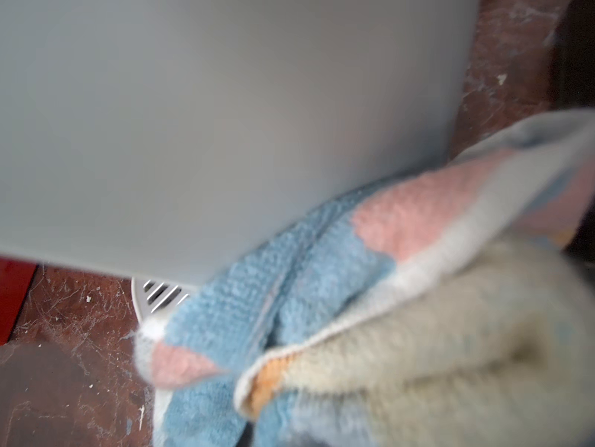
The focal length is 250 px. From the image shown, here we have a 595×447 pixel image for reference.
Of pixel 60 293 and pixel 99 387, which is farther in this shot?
pixel 60 293

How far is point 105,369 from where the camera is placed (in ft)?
0.619

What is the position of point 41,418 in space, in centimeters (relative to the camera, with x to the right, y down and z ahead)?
(-20.3, 14.4, 20.1)

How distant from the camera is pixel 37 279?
0.260 metres

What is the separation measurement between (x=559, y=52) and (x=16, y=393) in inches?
17.54

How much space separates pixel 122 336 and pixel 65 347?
7.0cm

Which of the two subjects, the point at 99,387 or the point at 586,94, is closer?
the point at 586,94

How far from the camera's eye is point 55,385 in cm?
20.5

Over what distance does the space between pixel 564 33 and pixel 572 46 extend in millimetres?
13

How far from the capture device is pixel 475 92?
0.139m

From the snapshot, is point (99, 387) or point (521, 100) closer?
point (521, 100)

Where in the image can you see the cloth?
(376, 289)

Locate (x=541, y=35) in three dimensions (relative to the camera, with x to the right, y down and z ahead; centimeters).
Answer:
(13.2, -9.4, 13.4)

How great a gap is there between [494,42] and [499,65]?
0.016 m

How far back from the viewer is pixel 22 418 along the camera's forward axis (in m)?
0.210

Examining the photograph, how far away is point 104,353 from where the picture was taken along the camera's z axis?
0.635ft

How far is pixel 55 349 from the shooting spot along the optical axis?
218 millimetres

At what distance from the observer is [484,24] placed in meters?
0.148
